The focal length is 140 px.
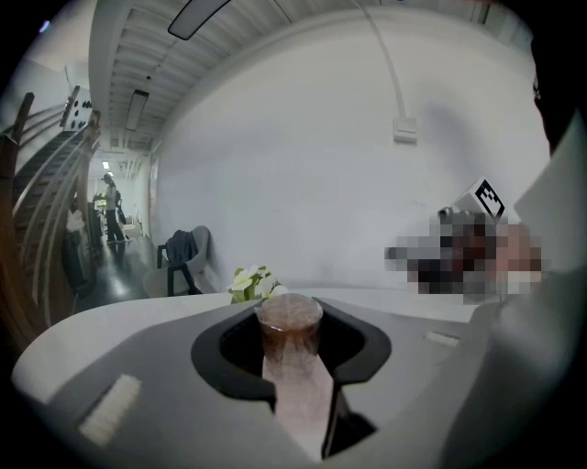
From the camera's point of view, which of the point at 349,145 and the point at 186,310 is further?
the point at 349,145

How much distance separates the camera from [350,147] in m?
0.473

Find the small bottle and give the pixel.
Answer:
(291, 322)

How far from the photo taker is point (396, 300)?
0.373m

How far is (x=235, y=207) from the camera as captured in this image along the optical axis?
81.2cm

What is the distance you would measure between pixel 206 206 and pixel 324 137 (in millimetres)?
942

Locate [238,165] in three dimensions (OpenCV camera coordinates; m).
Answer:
(-0.327, -0.414, 0.764)

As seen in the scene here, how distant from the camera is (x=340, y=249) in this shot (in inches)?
21.64

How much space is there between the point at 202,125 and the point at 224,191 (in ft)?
2.669

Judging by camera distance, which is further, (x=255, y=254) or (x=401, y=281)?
(x=255, y=254)

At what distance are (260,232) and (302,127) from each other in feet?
1.859

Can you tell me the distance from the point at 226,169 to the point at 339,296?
37.69 inches

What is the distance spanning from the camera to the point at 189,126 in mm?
1076

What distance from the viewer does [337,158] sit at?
1.660 ft

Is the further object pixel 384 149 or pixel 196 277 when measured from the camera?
pixel 196 277

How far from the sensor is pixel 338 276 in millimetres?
566

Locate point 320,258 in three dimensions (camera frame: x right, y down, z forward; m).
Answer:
(0.128, 0.114, 0.596)

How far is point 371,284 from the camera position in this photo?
0.502 meters
